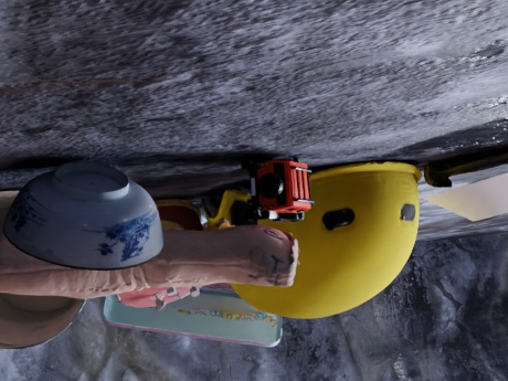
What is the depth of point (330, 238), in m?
0.95
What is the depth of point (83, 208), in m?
0.69
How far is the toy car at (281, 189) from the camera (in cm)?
82.2
